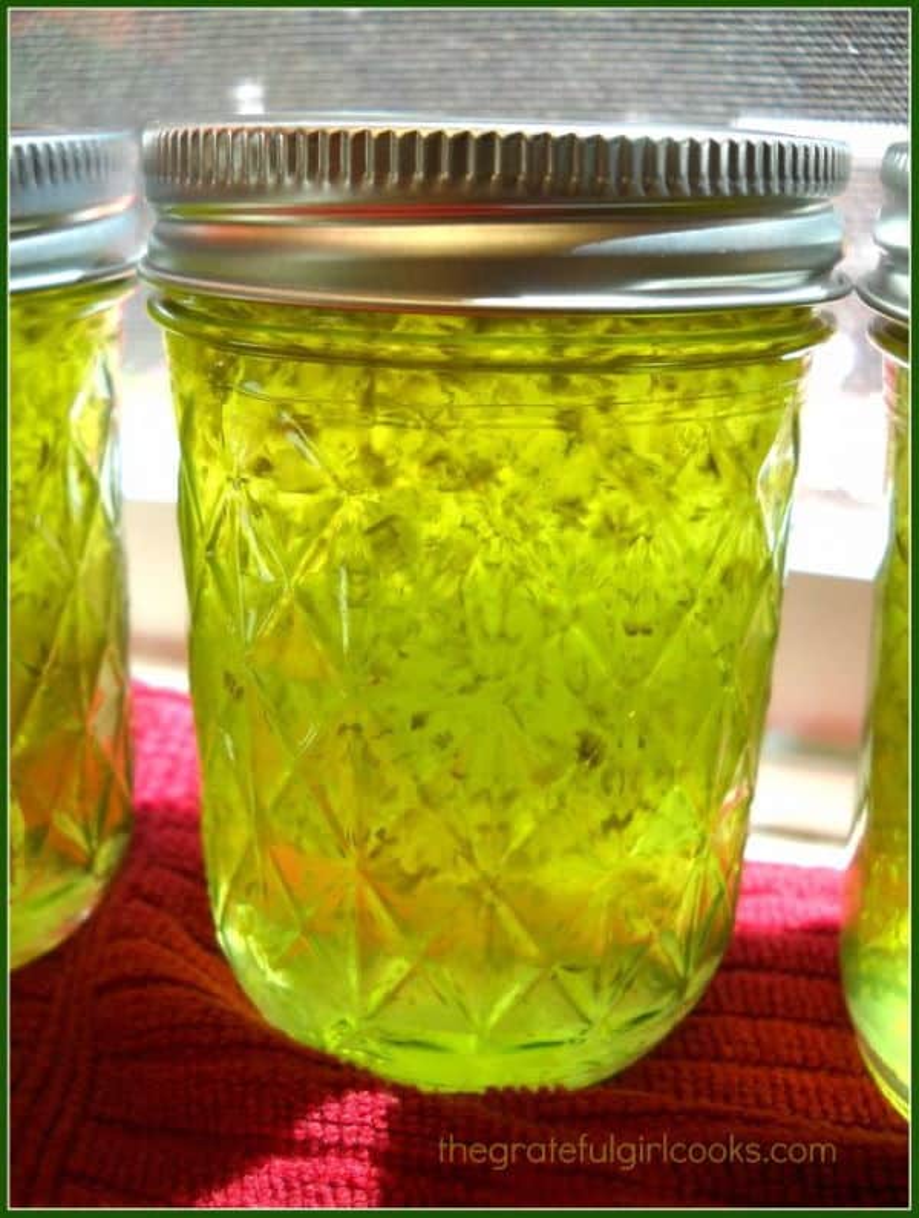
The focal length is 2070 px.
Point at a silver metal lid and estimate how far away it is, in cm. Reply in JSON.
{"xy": [492, 215], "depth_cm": 19.7}
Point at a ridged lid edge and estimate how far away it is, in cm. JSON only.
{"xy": [481, 161], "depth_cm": 19.4}
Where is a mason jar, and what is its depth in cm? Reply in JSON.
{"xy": [887, 703], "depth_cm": 24.0}
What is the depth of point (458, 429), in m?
0.21
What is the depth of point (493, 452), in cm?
21.0
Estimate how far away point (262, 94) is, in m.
0.29
